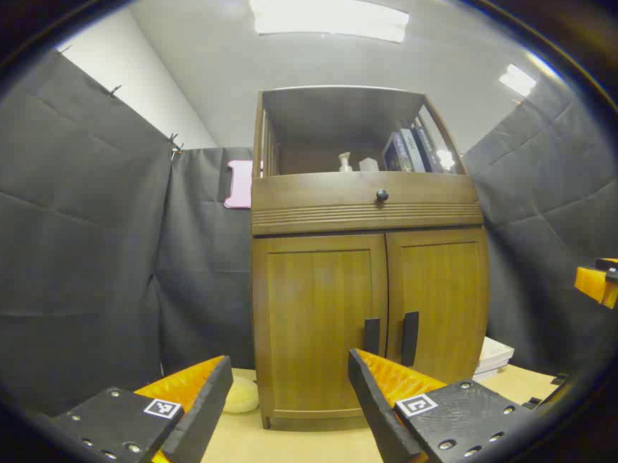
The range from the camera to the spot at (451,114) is 169.1 cm.
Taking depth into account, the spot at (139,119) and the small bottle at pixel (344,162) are 125.7 cm apart.
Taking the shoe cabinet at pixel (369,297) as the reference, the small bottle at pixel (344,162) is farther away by 40.4 cm.
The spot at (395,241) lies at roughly 49.7 cm from the camera.
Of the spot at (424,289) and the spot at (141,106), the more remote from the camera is the spot at (141,106).
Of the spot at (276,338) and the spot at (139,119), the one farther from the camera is the spot at (139,119).
